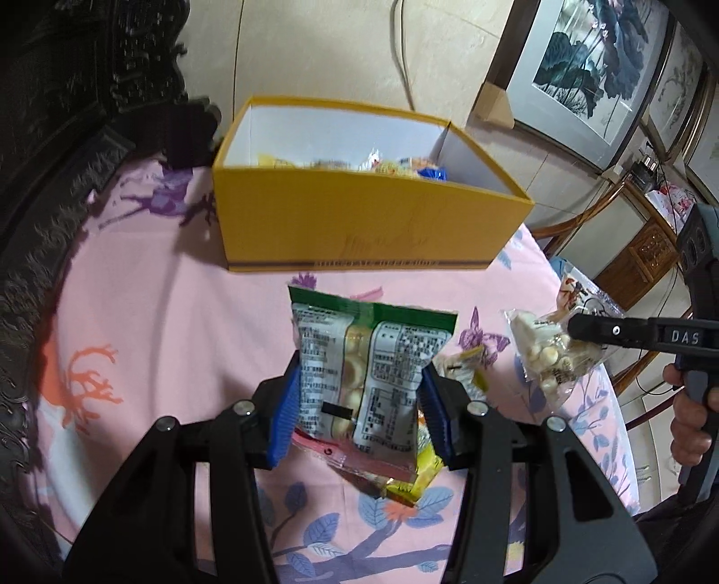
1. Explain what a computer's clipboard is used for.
It temporarily holds copied or cut data so that it can be pasted elsewhere.
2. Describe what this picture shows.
A black gripper with blue pads holds a snack packet over a pink patterned cloth, with an open yellow box behind it and another gripper holding a clear packet at the right.
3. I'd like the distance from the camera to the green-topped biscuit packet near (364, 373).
It's roughly 10.3 cm from the lens.
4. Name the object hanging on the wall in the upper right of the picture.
A framed painting
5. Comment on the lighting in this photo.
Fairly even indoor light, with dark corners
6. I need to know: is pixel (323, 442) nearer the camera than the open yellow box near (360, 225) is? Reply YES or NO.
YES.
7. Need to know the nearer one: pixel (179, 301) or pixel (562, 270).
Pixel (179, 301), by the look of it.
